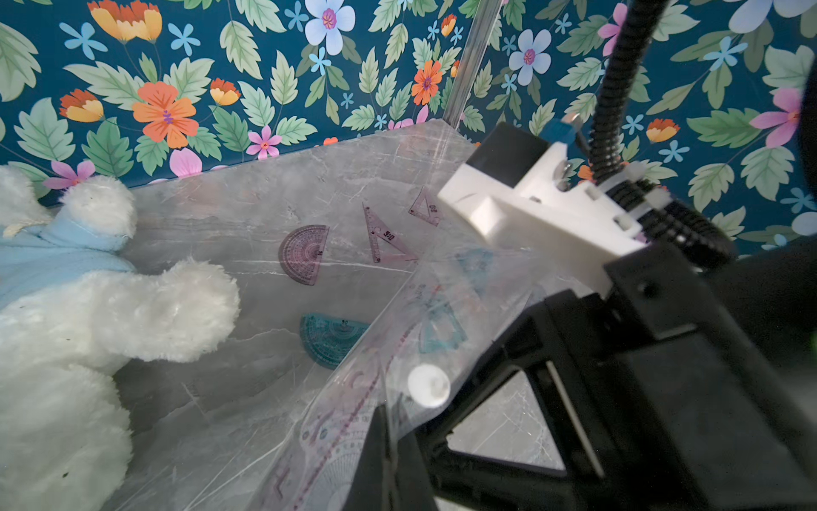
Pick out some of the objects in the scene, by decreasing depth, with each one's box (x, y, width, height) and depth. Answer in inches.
- purple protractor: [363, 203, 54, 60], 17.6 in
- purple protractor: [279, 225, 50, 60], 15.4 in
- teal protractor: [300, 314, 69, 55], 12.9 in

